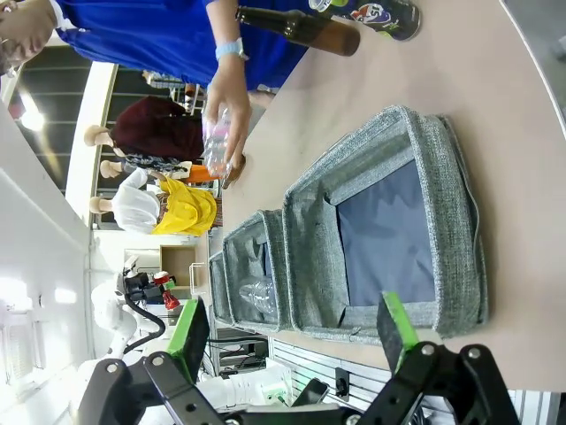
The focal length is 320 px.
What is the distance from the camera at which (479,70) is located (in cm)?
25.7

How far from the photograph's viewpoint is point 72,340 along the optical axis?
3678 mm

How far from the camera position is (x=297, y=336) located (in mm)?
636

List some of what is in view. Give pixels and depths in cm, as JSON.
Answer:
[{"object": "black can", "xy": [389, 13], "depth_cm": 30.8}]

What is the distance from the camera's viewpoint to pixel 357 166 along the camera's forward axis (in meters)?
0.396

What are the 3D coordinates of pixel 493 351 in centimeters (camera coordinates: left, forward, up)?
(-20.2, 24.2, -12.9)

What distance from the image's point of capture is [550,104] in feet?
0.623

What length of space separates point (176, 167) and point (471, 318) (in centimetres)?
231.6

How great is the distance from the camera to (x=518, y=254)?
0.229 metres

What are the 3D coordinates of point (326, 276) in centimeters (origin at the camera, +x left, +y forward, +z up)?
(-6.8, 50.0, -9.3)

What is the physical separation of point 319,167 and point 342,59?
8.86 inches

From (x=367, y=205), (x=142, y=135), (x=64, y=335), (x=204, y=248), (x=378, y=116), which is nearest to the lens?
(x=378, y=116)

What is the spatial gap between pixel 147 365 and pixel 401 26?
408 mm

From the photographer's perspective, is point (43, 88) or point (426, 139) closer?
point (426, 139)

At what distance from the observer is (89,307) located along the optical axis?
4706 millimetres

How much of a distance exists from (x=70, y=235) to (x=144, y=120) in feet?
10.708

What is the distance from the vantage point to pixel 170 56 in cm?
65.3

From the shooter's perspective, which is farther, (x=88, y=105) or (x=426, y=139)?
(x=88, y=105)
